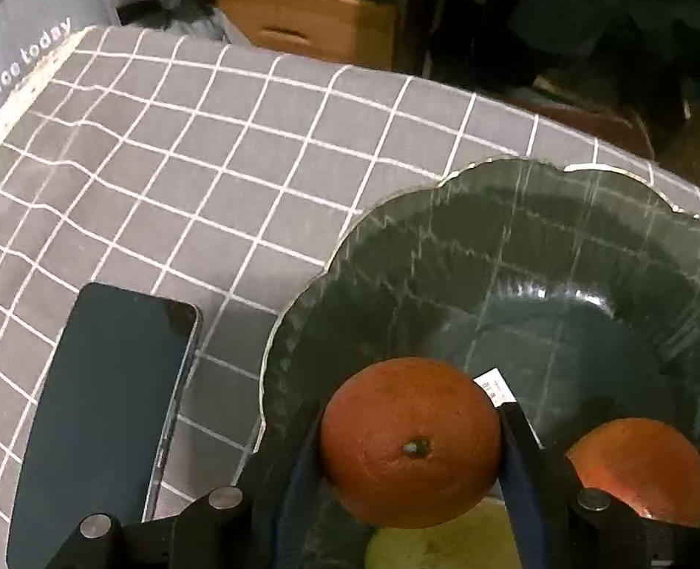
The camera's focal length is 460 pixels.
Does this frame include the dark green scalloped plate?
Yes.
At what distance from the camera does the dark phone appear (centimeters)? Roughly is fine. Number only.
18
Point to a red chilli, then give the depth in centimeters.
Not in view.
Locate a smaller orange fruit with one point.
(640, 473)
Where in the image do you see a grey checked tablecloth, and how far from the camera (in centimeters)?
(152, 166), 25 centimetres
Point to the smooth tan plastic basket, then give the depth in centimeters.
Not in frame.
